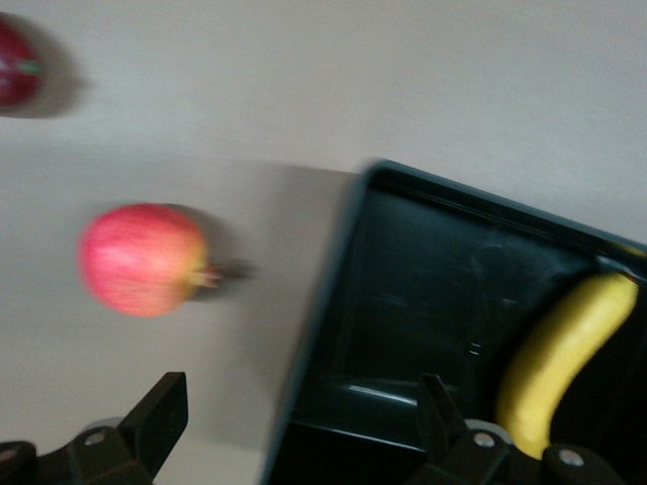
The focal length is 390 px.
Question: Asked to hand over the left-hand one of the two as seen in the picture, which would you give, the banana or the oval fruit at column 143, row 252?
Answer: the oval fruit

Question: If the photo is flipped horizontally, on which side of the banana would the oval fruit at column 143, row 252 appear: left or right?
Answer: right

